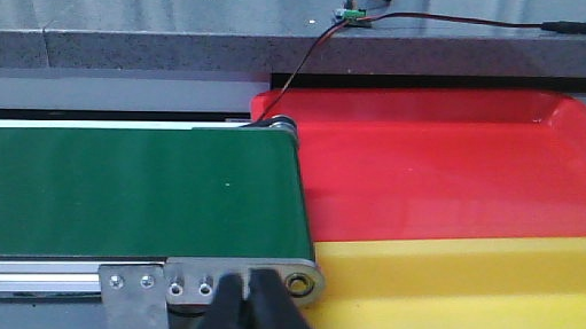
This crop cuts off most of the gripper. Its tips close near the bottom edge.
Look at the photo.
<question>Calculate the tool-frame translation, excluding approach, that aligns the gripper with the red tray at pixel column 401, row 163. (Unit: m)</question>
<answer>right: 0.139 m; down: 0.112 m</answer>
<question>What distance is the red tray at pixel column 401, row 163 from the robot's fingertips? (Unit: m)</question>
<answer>about 0.428 m</answer>
